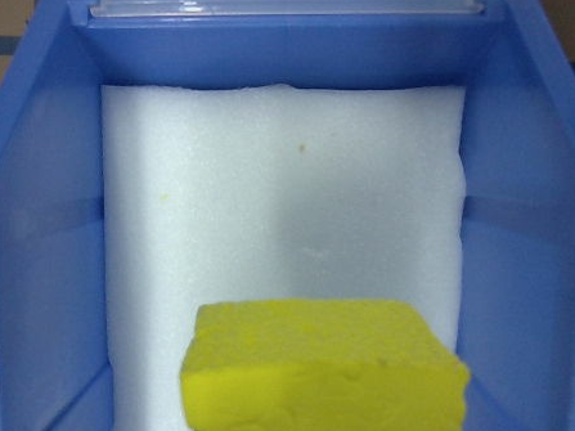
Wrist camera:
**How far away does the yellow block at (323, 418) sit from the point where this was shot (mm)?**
Around 122 mm

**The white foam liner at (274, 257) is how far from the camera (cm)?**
Around 29.6 cm

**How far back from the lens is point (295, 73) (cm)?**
Around 28.5 cm

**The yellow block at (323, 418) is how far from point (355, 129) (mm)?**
Around 191 mm

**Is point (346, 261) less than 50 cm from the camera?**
Yes

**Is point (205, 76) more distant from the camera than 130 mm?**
Yes

